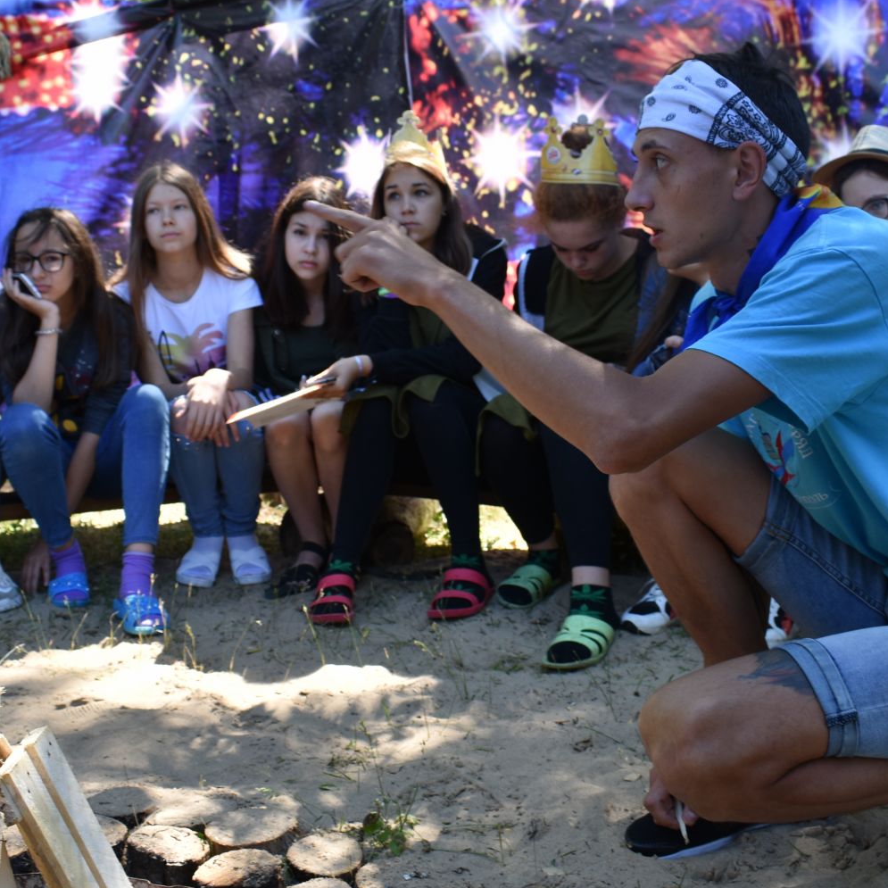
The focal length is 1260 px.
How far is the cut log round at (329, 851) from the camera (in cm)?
235.5
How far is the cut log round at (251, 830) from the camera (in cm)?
239.8
